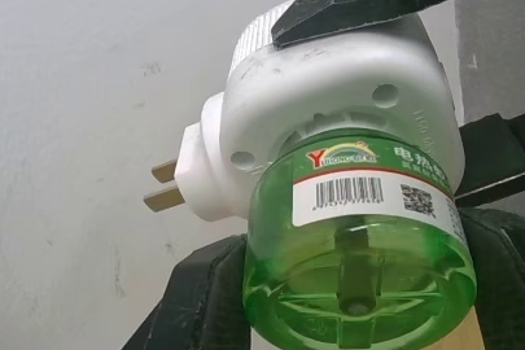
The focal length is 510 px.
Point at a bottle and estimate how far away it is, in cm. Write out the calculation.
Position in the image: (361, 275)
Edges: (248, 245), (466, 245)
Span in pixels = 466 - 248 = 218 px
True span ≈ 3.7 cm
Depth = focal length * true span / span in pixels = 510 * 3.7 / 218 = 8.7 cm
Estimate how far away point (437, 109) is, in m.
0.102
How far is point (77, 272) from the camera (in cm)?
23.1
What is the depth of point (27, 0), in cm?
21.0
